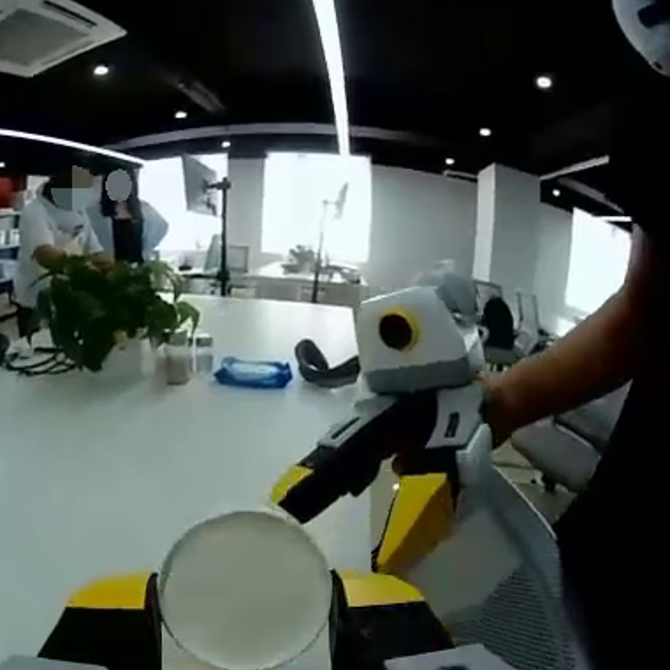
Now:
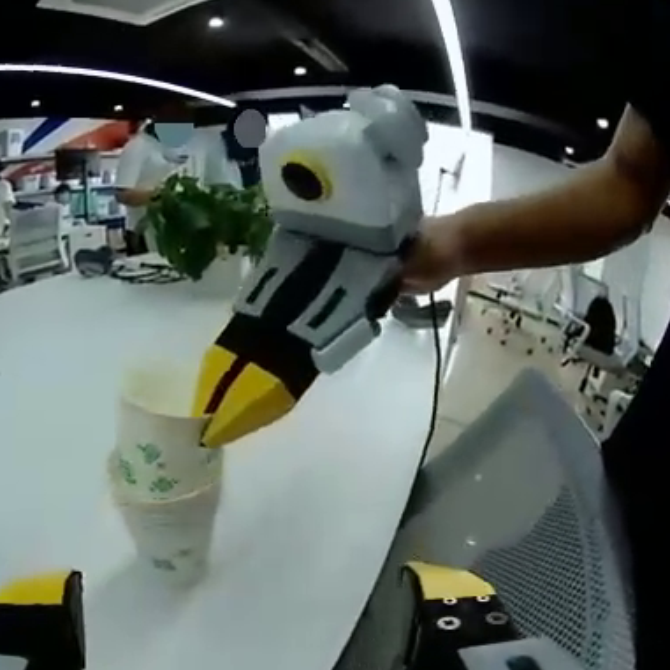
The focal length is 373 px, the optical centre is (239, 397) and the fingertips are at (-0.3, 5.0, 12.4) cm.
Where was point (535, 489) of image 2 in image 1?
[495, 568]
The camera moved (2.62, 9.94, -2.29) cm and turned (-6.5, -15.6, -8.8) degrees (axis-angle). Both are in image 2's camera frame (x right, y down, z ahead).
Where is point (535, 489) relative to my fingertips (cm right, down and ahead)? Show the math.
Match in image 1: (495, 568)
Lens distortion: too large to triangulate
Depth by eye ~ 22.6 cm
Right of the camera ~ 24.1 cm
Down from the camera ~ 7.5 cm
From the fingertips = (right, down, depth) - fingertips = (24.1, 7.5, 22.6) - (-0.3, 5.0, 12.4) = (24.4, 2.5, 10.2) cm
Between the fingers? no
